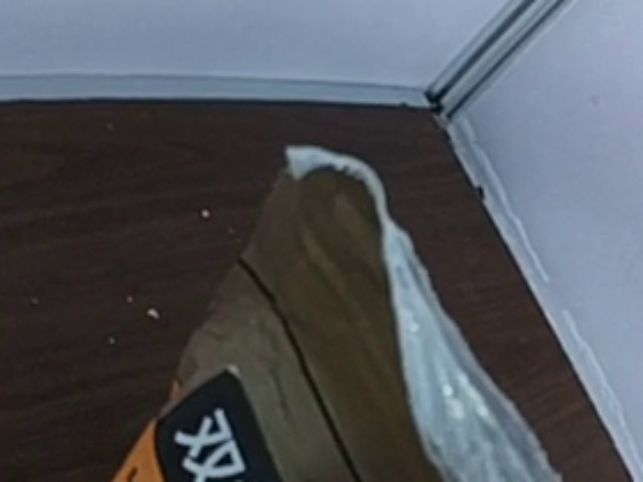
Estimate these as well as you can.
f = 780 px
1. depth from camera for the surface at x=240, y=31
Roughly 563 mm.
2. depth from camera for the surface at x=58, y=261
Roughly 425 mm.
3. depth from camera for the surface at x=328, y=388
Roughly 106 mm.
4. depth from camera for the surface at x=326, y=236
Roughly 108 mm.
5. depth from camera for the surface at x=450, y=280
Roughly 580 mm.
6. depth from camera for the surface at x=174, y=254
Roughly 466 mm.
